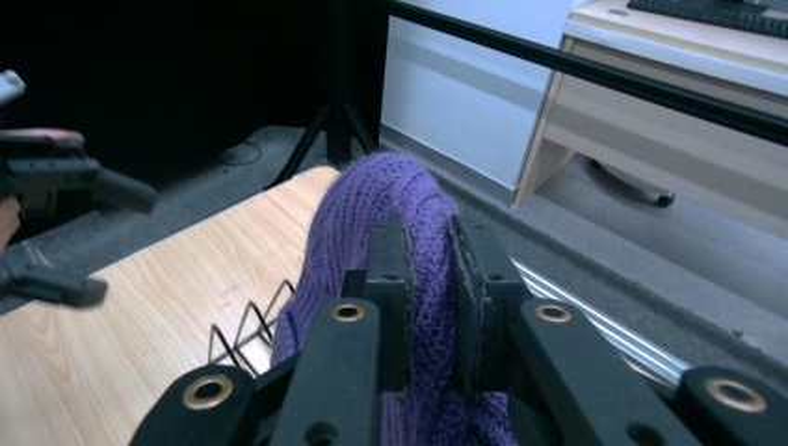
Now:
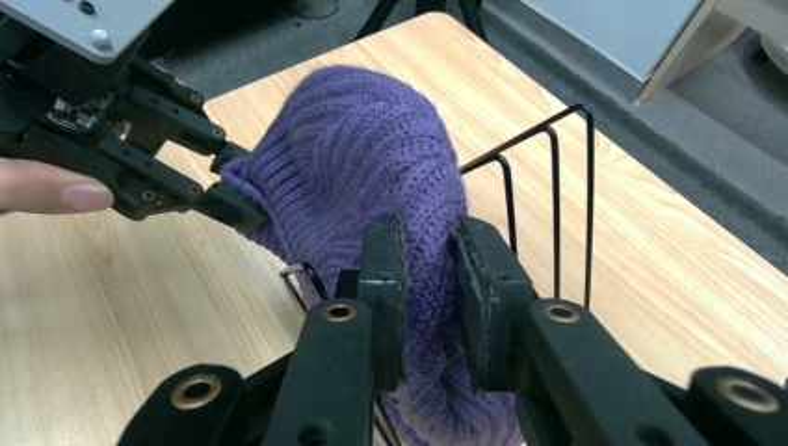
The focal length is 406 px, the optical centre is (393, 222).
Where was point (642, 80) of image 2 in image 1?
[512, 189]
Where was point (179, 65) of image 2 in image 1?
[113, 215]
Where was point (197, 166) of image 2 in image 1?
[141, 296]
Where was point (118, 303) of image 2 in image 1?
[74, 409]
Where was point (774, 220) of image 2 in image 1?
[631, 285]
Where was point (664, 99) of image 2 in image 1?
[534, 201]
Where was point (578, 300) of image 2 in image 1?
hidden
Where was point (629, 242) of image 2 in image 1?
hidden
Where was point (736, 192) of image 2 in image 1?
[600, 267]
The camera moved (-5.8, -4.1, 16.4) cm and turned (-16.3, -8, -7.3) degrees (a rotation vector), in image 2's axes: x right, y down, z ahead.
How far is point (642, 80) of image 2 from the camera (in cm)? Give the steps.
Same point in image 1: (512, 189)
Lens distortion: small
With the camera's turn undone = (512, 189) rotated by (16.3, 8, 7.3) degrees = (598, 83)
Shift in x = 598 − 642 = -44 px
Pixels from centre = 598 − 393 = 205 px
Depth = (focal length × move right − pixels from centre × move ahead) ÷ shift = (406 × (-5.8) − 205 × 16.4) ÷ (-44) = (-2354.8 − 3362) ÷ (-44) = -5716.8 ÷ (-44) = 129.9 cm
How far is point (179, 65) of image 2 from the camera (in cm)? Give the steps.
Same point in image 1: (113, 215)
Lens distortion: small
With the camera's turn undone = (113, 215) rotated by (16.3, 8, 7.3) degrees = (187, 69)
Shift in x = 187 − 179 = 8 px, too small to triangulate
Depth ≈ 142.2 cm
